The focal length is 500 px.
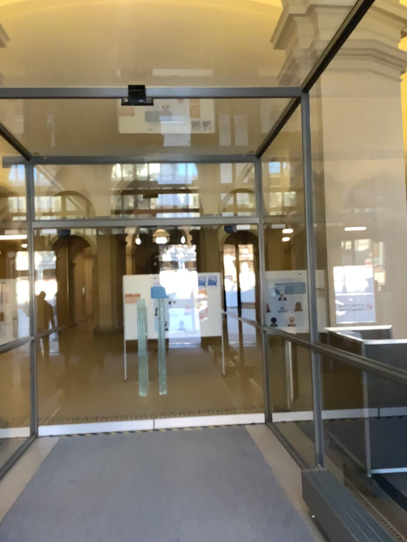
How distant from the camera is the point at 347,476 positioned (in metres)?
4.13

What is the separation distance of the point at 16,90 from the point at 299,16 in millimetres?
2239

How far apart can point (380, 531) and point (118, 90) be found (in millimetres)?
3535

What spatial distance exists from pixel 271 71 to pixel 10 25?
74.6 inches

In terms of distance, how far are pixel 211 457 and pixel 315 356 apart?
1451 millimetres

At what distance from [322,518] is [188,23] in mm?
3131

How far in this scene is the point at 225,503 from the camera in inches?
143

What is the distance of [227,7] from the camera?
2880mm

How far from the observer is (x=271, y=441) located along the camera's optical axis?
4.94m

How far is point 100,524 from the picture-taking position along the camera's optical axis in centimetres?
339

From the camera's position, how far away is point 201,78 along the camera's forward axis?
3882mm

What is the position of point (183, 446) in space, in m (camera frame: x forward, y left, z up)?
(4.89, 0.20, -1.73)

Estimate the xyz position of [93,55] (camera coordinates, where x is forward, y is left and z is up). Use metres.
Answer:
(3.44, 0.77, 1.50)

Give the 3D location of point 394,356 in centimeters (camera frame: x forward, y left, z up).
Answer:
(411, -158, -71)

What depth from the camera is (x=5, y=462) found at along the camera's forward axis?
4562mm

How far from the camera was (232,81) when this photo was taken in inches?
156

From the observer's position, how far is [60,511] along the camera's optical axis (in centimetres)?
360

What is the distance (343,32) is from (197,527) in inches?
134
